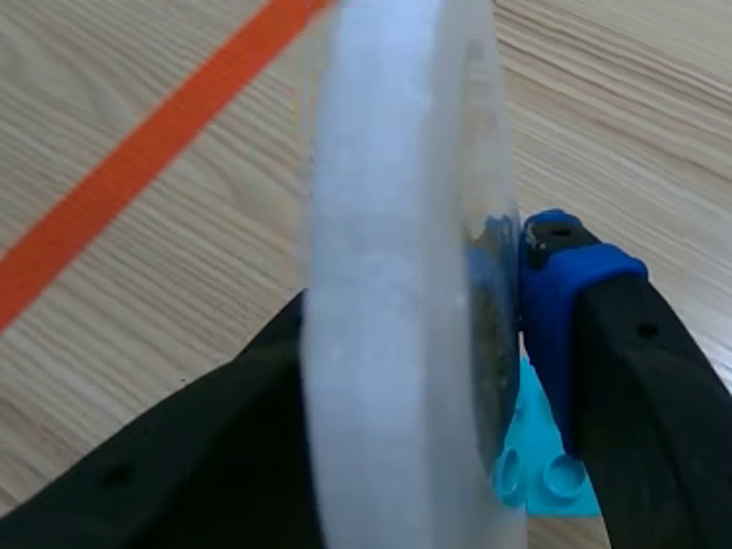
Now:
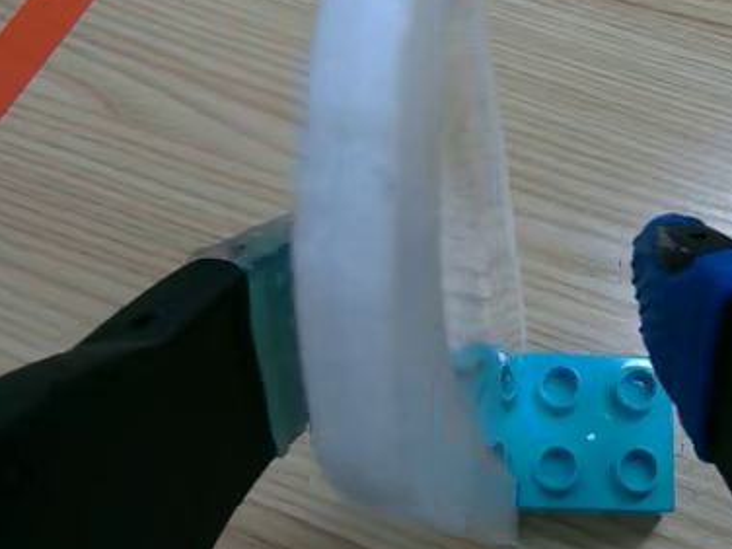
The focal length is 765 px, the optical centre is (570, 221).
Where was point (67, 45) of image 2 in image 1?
[211, 132]
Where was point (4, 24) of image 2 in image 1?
[159, 102]
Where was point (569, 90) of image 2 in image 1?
[657, 256]
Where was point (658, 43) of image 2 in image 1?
out of view
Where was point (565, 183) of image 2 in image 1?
hidden
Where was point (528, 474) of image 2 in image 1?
moved
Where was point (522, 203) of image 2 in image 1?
hidden
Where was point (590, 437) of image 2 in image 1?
moved
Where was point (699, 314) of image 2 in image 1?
on the gripper
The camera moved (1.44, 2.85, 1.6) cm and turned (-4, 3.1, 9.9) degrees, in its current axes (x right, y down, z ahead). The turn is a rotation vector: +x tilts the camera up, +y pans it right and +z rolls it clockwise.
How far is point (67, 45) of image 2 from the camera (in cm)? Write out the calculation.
Same point in image 1: (211, 132)
Lens distortion: too large to triangulate
Estimated depth ~ 22.7 cm
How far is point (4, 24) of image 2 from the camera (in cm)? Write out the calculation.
Same point in image 1: (159, 102)
Lens distortion: too large to triangulate
Estimated depth ~ 23.1 cm
